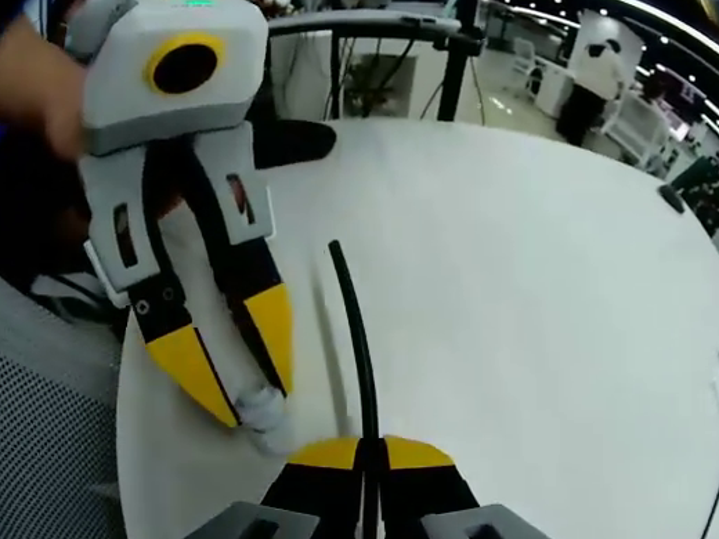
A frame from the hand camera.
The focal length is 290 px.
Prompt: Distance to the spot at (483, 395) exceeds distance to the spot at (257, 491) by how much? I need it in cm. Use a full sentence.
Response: Seen from the camera, the spot at (483, 395) lies further off than the spot at (257, 491) by about 3.7 cm.

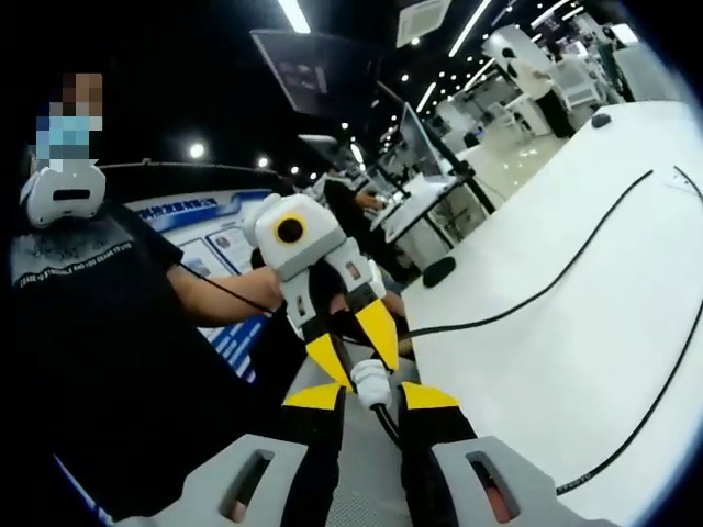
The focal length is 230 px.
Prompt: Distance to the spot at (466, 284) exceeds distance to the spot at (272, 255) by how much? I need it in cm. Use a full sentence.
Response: Seen from the camera, the spot at (466, 284) lies further off than the spot at (272, 255) by about 26.3 cm.

